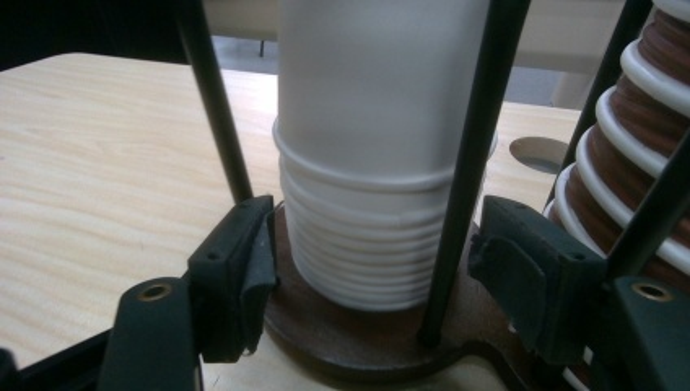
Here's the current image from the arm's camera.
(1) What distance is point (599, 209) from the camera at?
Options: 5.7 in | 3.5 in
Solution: 3.5 in
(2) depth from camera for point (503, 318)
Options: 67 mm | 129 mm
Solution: 129 mm
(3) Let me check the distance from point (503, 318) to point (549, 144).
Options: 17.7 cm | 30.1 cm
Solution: 17.7 cm
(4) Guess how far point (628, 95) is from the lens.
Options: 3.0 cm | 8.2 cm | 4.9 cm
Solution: 8.2 cm
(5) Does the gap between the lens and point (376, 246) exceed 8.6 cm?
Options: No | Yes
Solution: Yes
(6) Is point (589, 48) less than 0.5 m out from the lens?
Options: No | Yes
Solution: No
